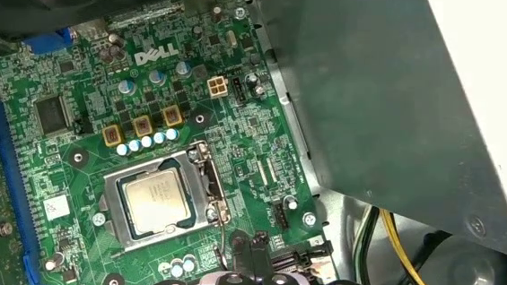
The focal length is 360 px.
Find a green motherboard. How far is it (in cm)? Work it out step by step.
Position in the image: (151, 137)
Edges: (14, 190), (282, 108)
Apparent span = √((282 - 14)² + (190 - 108)²) = 280 px
Physical span ≈ 16.2 cm
Distance = focal length · physical span / apparent span = 360 · 16.2 / 280 = 20.8 cm
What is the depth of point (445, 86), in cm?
8.2
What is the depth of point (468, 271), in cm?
22.3
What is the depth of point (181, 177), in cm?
20.7
